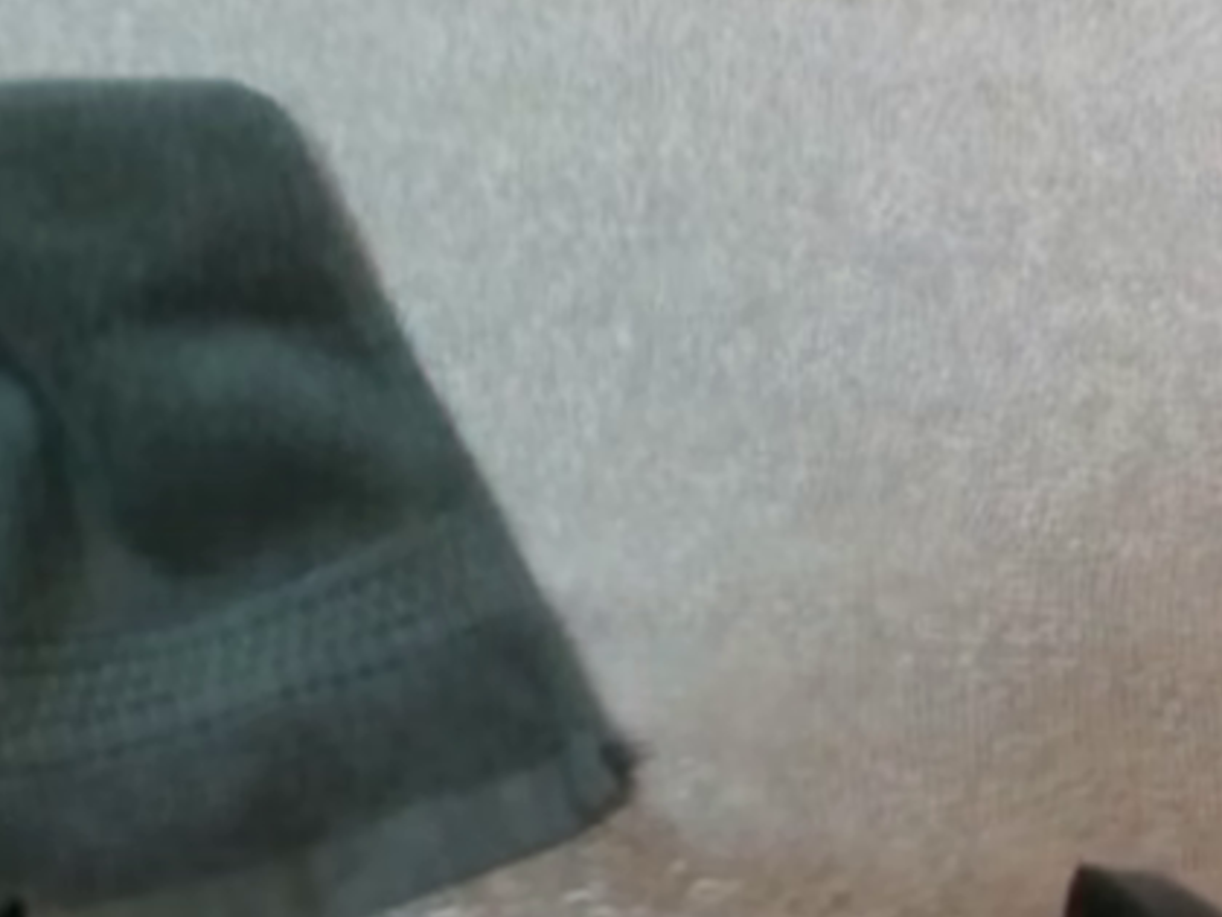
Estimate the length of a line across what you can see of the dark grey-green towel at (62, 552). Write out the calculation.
Physical span ≈ 18.4 cm
Edge pixels: (62, 85), (62, 903)
Apparent span = 903 − 85 = 818 px
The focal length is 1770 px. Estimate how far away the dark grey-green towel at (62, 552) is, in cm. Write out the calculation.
Distance from the camera = focal length × physical span ÷ apparent span = 1770 × 18.4 ÷ 818 = 39.8 cm
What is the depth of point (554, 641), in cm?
38.7
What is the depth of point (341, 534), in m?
0.40
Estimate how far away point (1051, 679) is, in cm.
37.8
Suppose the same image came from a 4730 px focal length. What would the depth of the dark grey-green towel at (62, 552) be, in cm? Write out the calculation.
Distance from the camera = focal length × physical span ÷ apparent span = 4730 × 18.4 ÷ 818 = 106.4 cm
